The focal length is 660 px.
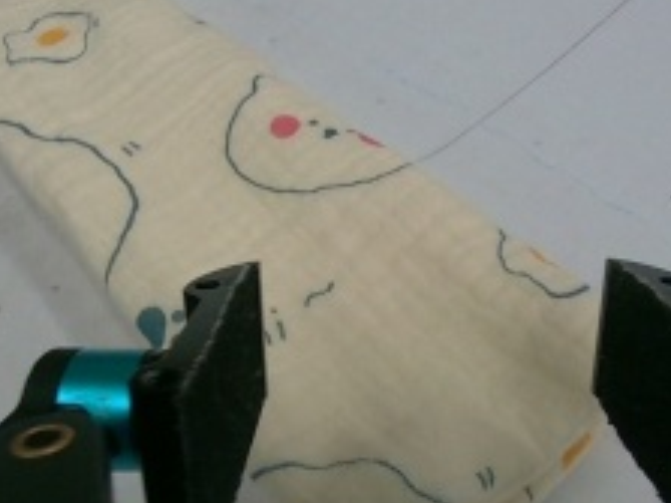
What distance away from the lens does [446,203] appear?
0.479 feet

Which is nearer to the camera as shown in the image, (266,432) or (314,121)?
(266,432)

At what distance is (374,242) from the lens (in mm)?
144

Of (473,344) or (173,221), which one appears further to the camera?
(173,221)

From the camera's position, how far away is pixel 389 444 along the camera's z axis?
0.373 feet

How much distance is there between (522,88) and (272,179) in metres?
0.082

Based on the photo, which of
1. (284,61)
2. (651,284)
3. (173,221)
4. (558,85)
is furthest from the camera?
(284,61)

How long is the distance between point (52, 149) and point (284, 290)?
0.082 metres

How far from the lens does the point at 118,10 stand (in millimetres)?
214

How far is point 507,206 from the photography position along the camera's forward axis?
16.8 cm

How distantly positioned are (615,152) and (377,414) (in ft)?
0.333

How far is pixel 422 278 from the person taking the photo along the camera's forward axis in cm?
13.6

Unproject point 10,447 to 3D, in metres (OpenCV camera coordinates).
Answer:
(-0.032, 0.019, 0.065)

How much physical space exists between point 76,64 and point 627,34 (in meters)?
0.165

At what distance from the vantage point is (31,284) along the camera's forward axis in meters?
0.186

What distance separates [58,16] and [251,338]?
17.3 centimetres

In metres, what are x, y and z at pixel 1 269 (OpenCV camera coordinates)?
(-0.096, 0.005, 0.191)

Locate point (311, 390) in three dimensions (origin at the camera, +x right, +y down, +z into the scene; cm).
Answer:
(-0.4, 2.7, 12.5)

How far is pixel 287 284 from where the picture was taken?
14.3 centimetres

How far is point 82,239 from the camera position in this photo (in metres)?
0.161

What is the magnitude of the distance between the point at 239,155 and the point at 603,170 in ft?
0.308

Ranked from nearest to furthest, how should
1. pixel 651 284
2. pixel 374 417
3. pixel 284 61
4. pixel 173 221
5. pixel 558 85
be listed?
pixel 651 284
pixel 374 417
pixel 173 221
pixel 558 85
pixel 284 61

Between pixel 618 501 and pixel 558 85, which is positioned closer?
pixel 618 501
